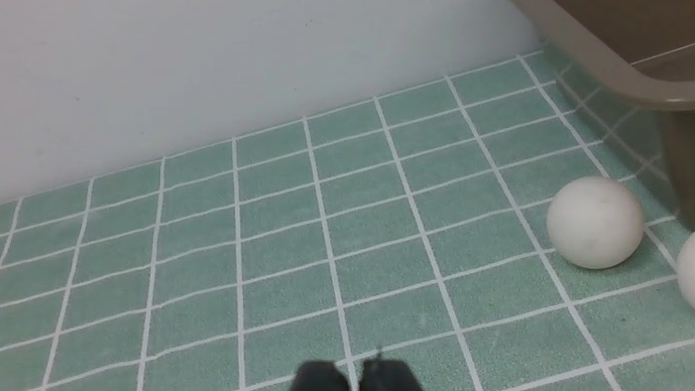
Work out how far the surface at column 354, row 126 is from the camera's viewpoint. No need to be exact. 57 cm.
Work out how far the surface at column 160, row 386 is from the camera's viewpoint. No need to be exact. 40 cm.
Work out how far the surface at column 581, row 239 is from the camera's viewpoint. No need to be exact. 38 cm.
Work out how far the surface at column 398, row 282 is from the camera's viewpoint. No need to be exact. 42 cm.
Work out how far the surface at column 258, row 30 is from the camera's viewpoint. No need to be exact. 57 cm.
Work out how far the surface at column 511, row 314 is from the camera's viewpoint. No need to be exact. 39 cm.
